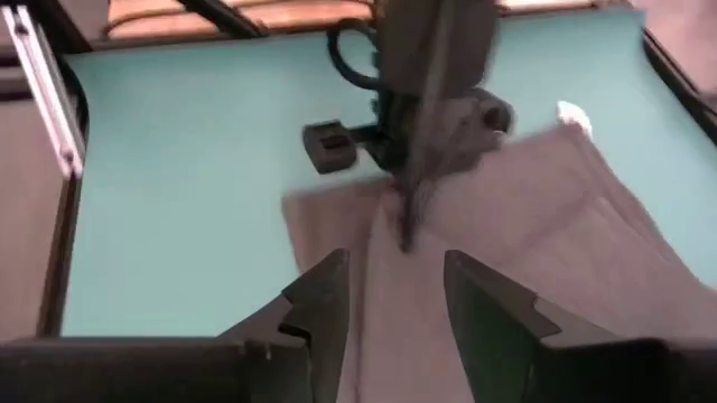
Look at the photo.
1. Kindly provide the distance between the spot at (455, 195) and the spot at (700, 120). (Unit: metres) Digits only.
0.382
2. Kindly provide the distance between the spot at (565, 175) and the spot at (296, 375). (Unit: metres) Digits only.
0.446
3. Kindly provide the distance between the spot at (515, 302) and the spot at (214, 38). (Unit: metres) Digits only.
0.479
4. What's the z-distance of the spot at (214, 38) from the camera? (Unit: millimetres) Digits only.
441
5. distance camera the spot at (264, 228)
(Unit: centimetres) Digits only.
36.3
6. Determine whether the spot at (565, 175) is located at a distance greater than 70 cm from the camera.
no
